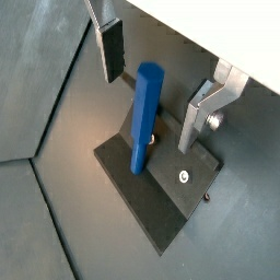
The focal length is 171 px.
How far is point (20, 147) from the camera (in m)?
0.34
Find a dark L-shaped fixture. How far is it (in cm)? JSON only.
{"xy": [164, 189], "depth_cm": 19.4}
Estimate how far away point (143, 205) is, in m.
0.18
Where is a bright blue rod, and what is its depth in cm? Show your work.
Position in the image: (142, 117)
Edge pixels: (133, 117), (154, 120)
Span in the image = √((154 − 133)² + (120 − 117)²) = 21 px
True span ≈ 1.9 cm
Depth = focal length × true span ÷ span in the image = 171 × 1.9 ÷ 21 = 15.5 cm
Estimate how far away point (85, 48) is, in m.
0.29
